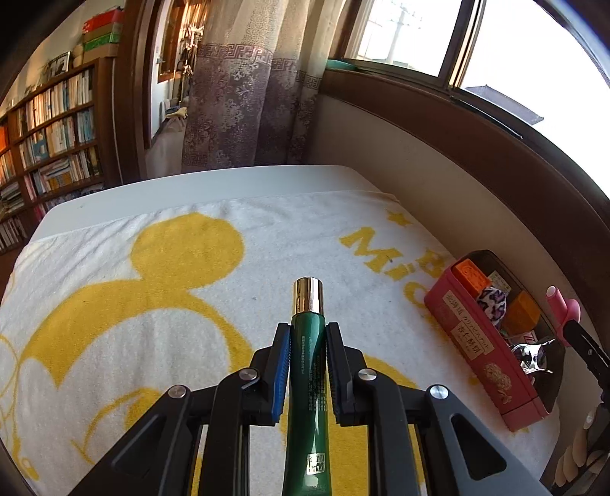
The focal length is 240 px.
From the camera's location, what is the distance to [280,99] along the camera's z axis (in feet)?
2.04

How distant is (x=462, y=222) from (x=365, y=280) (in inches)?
10.55

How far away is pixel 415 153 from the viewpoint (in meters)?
0.44

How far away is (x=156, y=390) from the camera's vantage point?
146 millimetres

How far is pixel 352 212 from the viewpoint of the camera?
0.39 meters

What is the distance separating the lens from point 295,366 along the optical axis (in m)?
0.10

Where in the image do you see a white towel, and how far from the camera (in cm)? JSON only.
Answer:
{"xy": [153, 305], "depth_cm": 20.0}

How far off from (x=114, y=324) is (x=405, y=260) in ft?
1.25

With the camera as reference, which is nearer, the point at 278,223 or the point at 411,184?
the point at 278,223

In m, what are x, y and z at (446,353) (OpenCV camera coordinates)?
(0.159, 0.099, 0.225)

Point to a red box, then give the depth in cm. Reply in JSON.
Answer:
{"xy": [492, 370], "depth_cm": 18.7}

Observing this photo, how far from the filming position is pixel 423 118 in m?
0.38

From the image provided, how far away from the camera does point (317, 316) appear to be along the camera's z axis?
0.392 feet

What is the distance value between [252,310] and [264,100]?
69.8cm

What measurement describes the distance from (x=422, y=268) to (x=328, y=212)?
17.6 centimetres

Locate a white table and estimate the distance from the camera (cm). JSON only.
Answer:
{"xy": [214, 183], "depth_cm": 39.3}

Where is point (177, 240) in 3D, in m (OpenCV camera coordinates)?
(-0.171, -0.036, 0.270)

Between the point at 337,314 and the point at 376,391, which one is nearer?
the point at 376,391

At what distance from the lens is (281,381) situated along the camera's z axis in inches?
3.25

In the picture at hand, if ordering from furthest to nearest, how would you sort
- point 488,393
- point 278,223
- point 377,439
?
point 278,223, point 488,393, point 377,439
